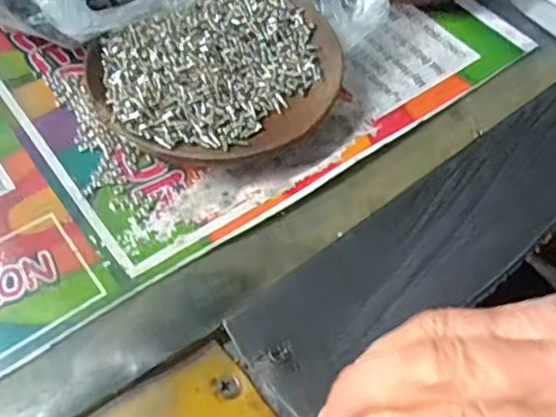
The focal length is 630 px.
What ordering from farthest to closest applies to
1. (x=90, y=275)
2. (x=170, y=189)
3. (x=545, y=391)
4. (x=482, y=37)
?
(x=482, y=37) → (x=170, y=189) → (x=90, y=275) → (x=545, y=391)

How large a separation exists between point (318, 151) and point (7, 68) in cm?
15.6

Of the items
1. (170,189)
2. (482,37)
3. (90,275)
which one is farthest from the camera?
(482,37)

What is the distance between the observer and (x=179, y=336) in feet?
0.750

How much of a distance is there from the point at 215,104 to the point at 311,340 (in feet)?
0.372

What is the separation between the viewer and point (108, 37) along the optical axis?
29.2 centimetres

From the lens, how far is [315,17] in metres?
0.309

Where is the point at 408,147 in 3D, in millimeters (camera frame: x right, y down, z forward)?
(60, -28, 287)

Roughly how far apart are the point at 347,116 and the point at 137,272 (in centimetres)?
12.2

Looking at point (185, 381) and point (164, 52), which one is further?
point (164, 52)

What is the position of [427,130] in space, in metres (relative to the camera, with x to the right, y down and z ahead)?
(0.070, -0.037, 0.293)

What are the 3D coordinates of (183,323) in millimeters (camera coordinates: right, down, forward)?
(-35, 43, 231)

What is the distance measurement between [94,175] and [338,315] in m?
0.121

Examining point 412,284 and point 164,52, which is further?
point 164,52

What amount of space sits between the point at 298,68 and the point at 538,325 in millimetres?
171

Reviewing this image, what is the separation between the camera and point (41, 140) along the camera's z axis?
0.279 metres

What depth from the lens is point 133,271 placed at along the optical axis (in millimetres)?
242

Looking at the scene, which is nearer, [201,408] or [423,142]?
[201,408]

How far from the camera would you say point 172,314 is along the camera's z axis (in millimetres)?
232

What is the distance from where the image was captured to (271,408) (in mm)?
218

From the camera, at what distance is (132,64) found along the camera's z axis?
28.1cm

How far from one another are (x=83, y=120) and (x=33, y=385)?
123 mm

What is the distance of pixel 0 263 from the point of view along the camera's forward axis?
0.800ft
